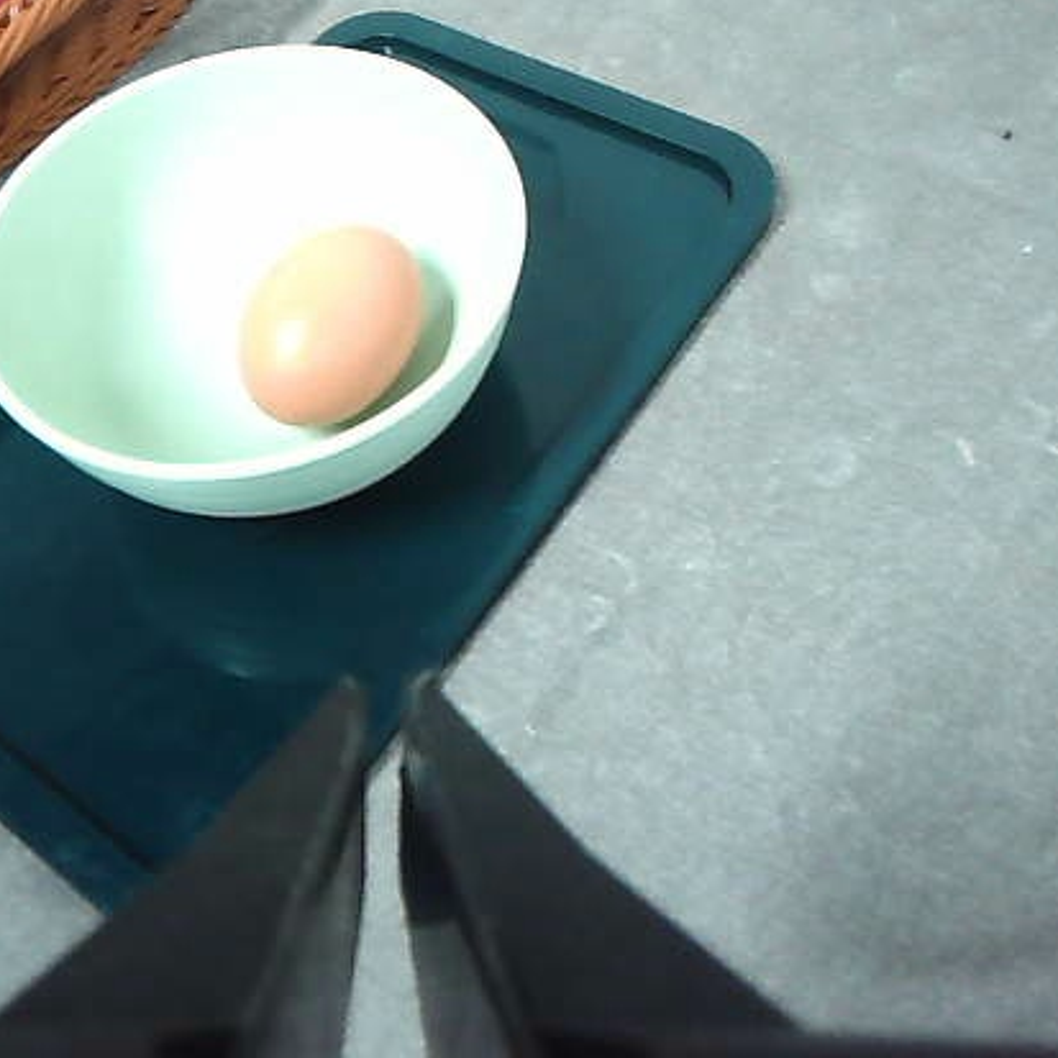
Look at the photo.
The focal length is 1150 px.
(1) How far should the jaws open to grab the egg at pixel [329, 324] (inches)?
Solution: 1.6 in.
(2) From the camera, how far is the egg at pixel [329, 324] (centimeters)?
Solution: 27.7 cm.
